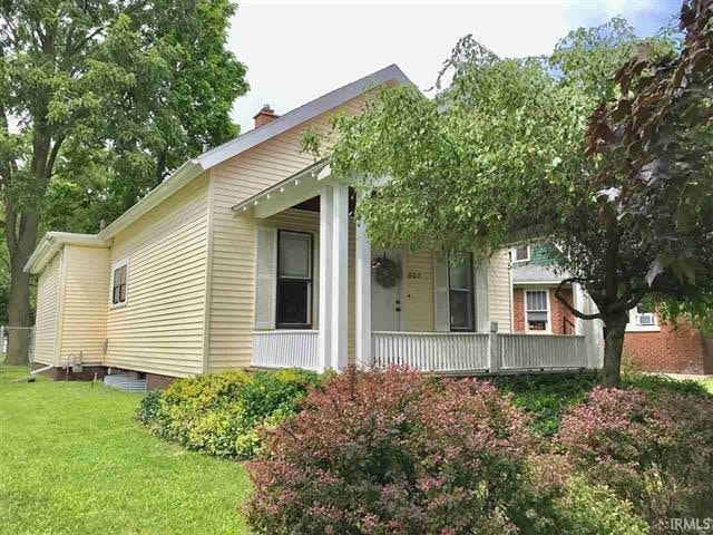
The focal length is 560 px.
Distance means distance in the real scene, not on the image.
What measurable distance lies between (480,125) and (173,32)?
64.2 feet

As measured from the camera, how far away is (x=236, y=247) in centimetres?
1002

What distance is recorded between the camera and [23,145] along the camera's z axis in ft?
63.7

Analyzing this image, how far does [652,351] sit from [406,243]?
13693 millimetres

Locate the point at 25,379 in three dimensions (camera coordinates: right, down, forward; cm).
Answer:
(-895, 302, 1500)

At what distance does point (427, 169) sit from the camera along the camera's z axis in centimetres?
641

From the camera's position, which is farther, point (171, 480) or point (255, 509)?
point (171, 480)

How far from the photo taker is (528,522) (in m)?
3.12

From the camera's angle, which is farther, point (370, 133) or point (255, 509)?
point (370, 133)

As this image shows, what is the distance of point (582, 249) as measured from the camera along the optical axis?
7.99 meters

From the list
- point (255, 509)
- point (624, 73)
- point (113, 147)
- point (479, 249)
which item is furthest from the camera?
point (113, 147)

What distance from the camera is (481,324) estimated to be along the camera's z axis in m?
11.7

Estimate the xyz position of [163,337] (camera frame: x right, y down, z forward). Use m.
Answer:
(-4.00, 1.44, 11.50)

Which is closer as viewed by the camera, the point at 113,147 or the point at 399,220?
the point at 399,220

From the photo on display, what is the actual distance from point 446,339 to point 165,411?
4.37m

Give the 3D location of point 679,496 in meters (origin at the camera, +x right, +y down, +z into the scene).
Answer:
(2.04, 1.45, 3.51)

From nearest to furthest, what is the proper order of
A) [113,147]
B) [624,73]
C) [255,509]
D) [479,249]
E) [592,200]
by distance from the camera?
[624,73] < [255,509] < [592,200] < [479,249] < [113,147]

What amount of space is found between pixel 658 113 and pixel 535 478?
2056mm

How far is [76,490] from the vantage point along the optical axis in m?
4.90

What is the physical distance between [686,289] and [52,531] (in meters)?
7.96

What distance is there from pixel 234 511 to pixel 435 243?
4.58 meters

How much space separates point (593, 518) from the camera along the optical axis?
3.43 m

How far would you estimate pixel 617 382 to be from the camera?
7512 millimetres
